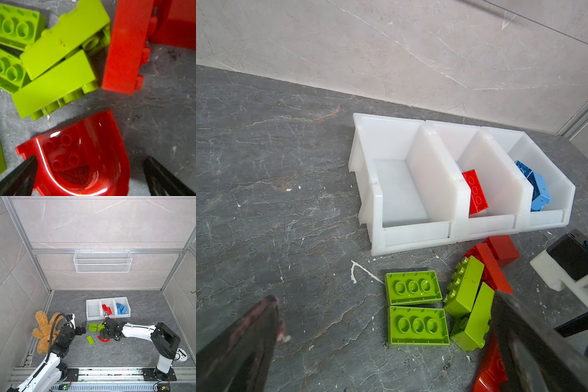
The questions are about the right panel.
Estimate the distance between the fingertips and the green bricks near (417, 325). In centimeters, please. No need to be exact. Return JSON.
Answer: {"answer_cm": 17}
